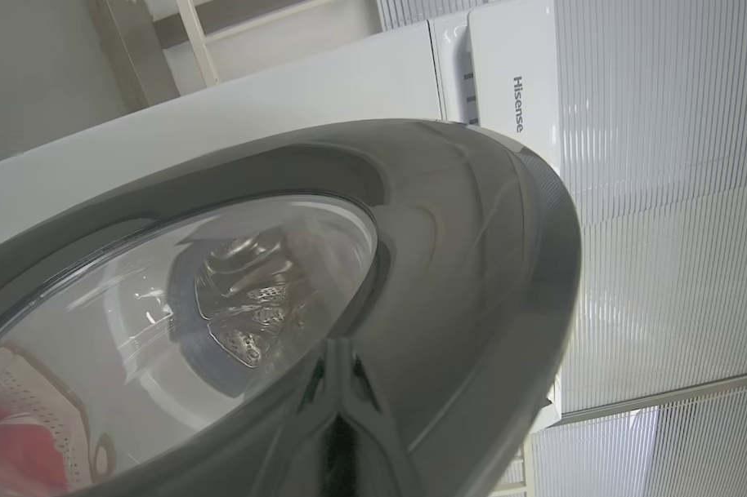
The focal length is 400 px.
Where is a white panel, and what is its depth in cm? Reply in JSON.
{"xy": [527, 50], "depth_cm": 36.8}
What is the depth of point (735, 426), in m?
1.673
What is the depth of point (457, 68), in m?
0.372
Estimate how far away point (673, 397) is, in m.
1.628
